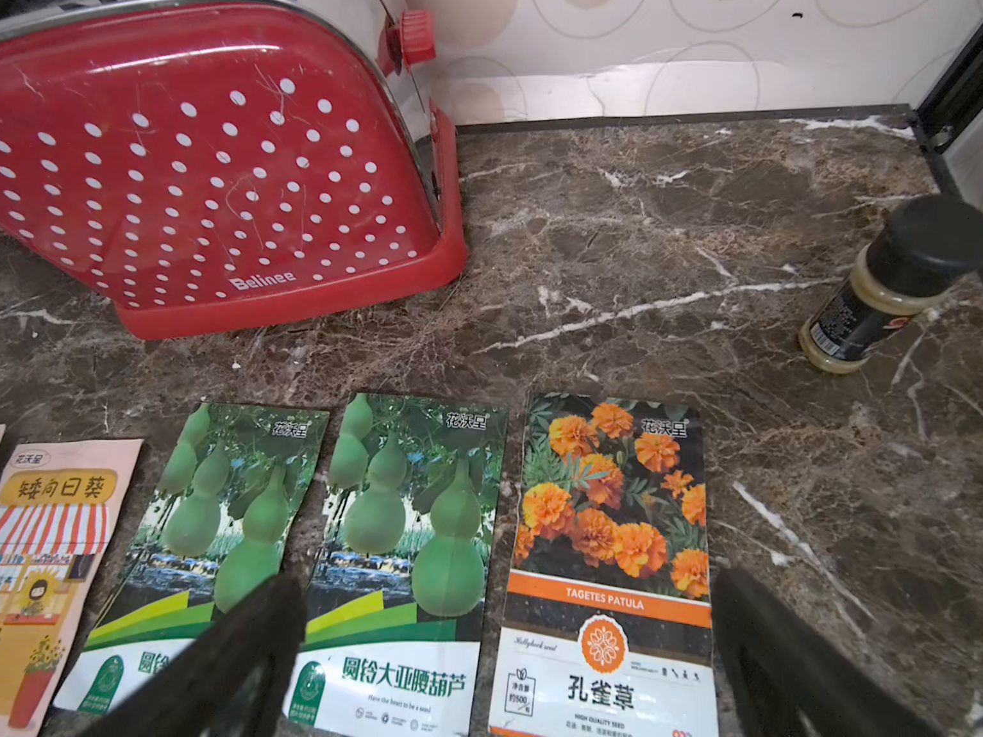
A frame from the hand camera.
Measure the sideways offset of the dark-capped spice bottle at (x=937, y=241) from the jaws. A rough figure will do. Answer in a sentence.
In the left-right direction, the dark-capped spice bottle at (x=937, y=241) is displaced from the claw by 19 centimeters right.
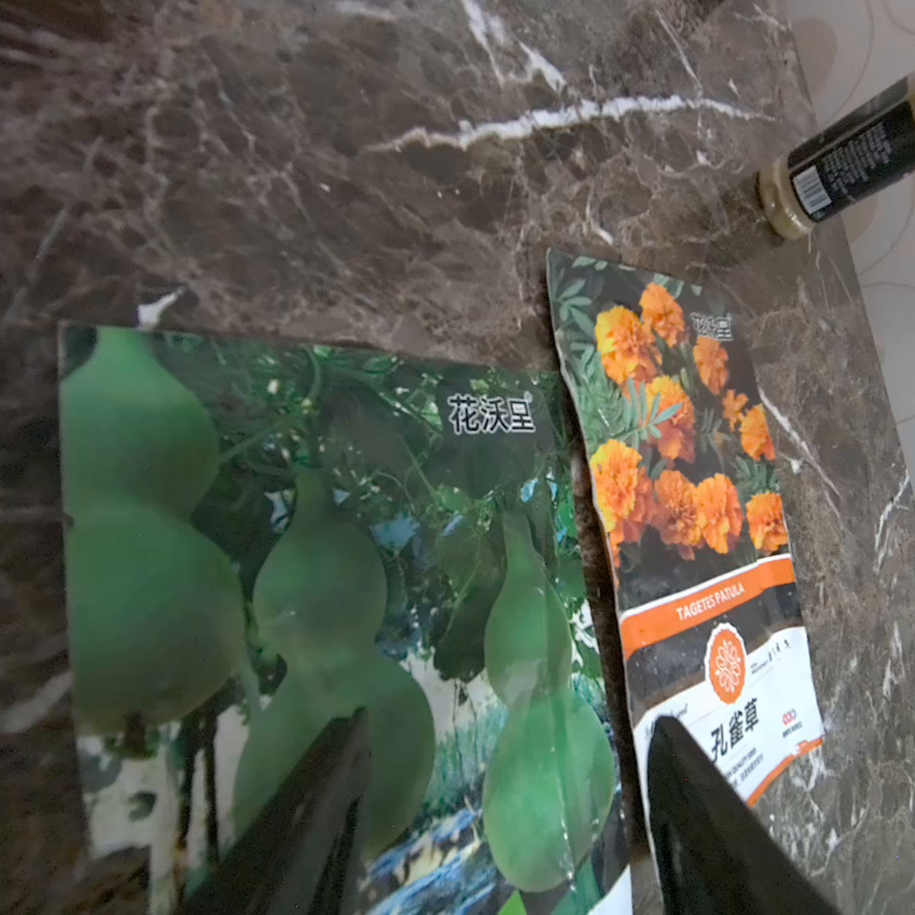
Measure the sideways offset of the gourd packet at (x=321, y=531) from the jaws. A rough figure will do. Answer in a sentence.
In the left-right direction, the gourd packet at (x=321, y=531) is displaced from the claw by 4 centimeters left.
